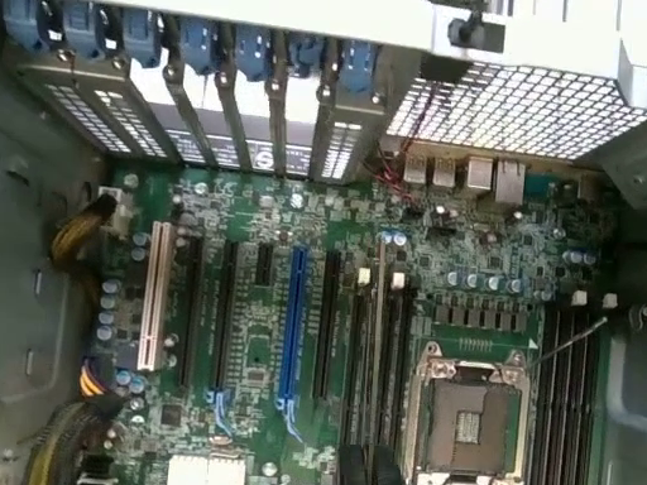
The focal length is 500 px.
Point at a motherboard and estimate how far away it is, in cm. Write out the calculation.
Location: (286, 321)
Opposite edges: (90, 359), (535, 366)
Size in the image = sqrt((535 - 90)^2 + (366 - 359)^2) = 445 px
Physical size ≈ 26.6 cm
Distance = focal length * physical size / size in the image = 500 * 26.6 / 445 = 29.9 cm
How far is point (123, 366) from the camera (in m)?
0.29
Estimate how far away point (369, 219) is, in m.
0.31
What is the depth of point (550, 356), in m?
0.31
